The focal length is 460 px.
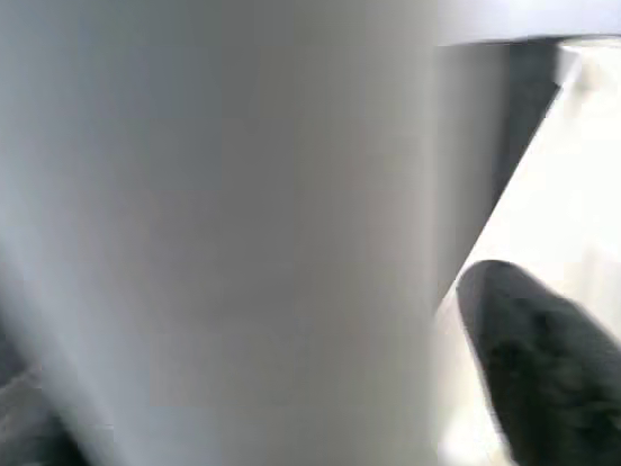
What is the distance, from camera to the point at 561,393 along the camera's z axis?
6.7 cm

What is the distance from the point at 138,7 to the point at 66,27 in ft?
0.057

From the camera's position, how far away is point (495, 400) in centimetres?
7.8

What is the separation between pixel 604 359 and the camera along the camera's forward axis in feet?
0.221

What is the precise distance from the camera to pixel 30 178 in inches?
3.34

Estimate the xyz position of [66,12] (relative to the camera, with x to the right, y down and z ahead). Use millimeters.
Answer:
(-57, -51, 105)

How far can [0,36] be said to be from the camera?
6.6cm

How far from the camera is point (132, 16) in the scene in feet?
0.351

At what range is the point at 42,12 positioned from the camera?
0.304ft

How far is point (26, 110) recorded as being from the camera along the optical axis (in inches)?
3.15

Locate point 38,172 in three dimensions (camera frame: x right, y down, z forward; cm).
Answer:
(-5.1, -1.1, 8.4)

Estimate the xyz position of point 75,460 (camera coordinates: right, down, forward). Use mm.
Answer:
(-34, 33, 65)

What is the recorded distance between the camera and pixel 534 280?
0.289 ft
